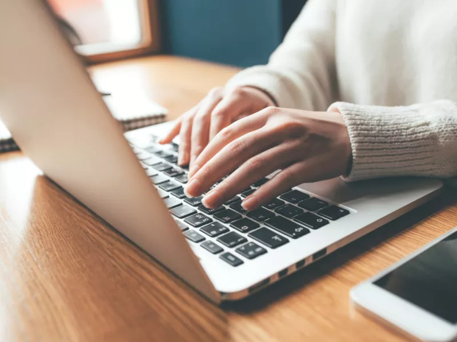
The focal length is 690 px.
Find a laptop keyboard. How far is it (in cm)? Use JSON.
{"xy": [232, 217], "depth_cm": 50.4}
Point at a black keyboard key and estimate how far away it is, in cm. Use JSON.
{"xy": [287, 227], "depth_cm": 48.6}
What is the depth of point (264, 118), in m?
0.576
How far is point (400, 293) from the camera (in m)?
0.421
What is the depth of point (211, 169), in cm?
53.2
